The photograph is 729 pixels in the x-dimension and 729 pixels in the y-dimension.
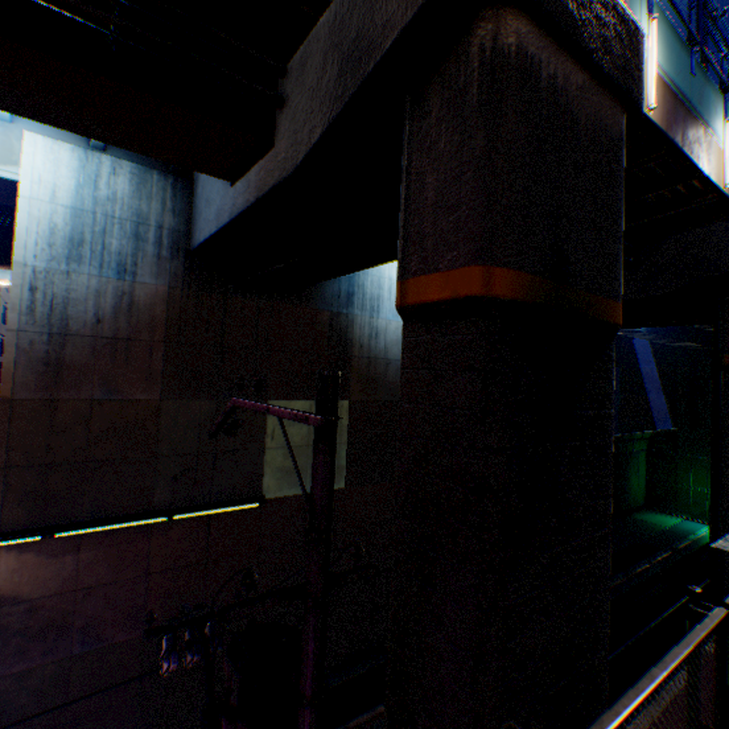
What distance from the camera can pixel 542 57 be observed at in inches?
184

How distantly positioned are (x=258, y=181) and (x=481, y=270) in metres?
5.27

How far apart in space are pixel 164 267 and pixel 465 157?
30.5 ft

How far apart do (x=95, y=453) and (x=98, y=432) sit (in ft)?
1.67

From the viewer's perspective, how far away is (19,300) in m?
9.46

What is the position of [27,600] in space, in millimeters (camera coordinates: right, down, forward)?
(-7549, 5268, 9691)

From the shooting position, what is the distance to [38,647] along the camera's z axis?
32.3 ft

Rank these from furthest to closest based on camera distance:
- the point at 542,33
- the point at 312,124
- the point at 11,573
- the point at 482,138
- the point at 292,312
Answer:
1. the point at 292,312
2. the point at 11,573
3. the point at 312,124
4. the point at 542,33
5. the point at 482,138

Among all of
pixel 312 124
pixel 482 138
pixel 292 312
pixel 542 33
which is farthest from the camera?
pixel 292 312

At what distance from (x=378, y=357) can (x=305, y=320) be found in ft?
10.6

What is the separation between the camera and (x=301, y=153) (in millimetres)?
6361

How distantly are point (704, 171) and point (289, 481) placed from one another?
14143 millimetres

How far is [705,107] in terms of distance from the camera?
33.7 ft

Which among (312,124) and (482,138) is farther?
(312,124)

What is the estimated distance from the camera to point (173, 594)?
11.5 m

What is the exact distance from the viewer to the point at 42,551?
983 cm

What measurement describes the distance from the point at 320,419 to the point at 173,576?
1069 centimetres

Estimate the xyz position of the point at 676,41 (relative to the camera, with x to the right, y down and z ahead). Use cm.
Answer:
(693, -716, 910)

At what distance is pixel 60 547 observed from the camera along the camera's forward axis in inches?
394

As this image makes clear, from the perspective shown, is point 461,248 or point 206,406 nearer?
point 461,248

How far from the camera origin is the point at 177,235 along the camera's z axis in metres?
11.4

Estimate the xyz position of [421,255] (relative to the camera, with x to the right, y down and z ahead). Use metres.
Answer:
(0.67, -1.28, 4.90)

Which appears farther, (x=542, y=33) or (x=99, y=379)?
(x=99, y=379)
